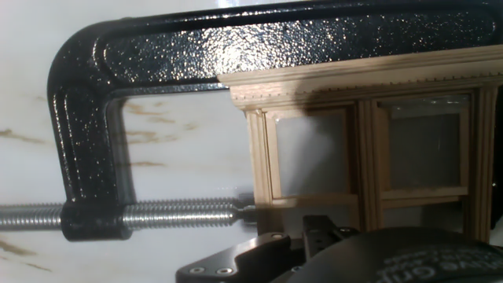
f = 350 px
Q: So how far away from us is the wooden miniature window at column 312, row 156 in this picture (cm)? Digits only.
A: 21.9
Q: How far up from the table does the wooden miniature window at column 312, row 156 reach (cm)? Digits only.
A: 1.6
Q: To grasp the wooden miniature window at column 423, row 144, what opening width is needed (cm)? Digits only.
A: 4.9
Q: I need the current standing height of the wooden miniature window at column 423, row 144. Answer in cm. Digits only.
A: 1.6
